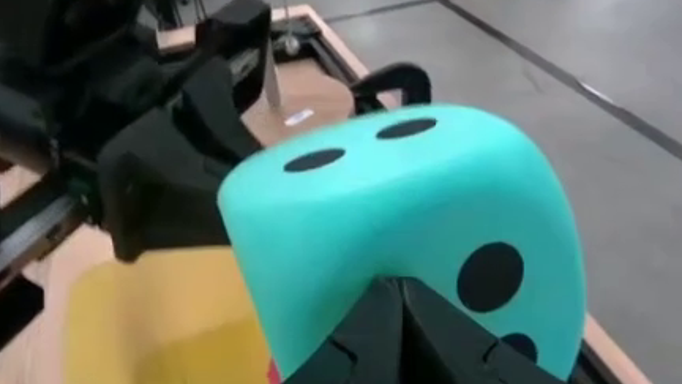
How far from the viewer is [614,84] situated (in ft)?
7.132

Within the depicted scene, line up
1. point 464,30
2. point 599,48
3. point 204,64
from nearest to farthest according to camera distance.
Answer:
point 204,64 → point 599,48 → point 464,30

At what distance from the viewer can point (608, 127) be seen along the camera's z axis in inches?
76.21

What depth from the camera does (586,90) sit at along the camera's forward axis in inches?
85.06

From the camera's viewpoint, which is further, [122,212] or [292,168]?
[122,212]

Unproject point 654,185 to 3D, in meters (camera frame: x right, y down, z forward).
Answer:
(1.028, -0.020, 1.656)

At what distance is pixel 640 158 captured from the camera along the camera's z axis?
5.820 feet

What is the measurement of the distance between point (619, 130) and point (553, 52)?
2.283 ft

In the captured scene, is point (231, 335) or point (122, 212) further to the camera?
point (231, 335)

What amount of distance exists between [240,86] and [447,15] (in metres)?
2.881

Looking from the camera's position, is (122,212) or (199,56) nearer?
(122,212)

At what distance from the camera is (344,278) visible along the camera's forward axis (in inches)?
3.95

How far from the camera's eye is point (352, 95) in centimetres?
46.4

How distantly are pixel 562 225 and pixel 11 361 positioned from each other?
32.5 centimetres

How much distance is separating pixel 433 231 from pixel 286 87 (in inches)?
15.55

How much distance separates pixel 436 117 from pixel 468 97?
2.164m

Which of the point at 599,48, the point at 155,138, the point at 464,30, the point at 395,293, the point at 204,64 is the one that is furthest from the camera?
the point at 464,30

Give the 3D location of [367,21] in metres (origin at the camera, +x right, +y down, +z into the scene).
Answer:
(0.150, -0.962, 2.932)

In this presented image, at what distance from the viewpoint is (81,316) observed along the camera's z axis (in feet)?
1.079

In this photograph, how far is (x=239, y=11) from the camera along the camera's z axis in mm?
228

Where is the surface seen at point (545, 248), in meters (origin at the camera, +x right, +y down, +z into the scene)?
(0.048, 0.013, 0.118)

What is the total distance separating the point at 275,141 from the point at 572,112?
1.913 m

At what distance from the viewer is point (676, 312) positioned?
50.12 inches
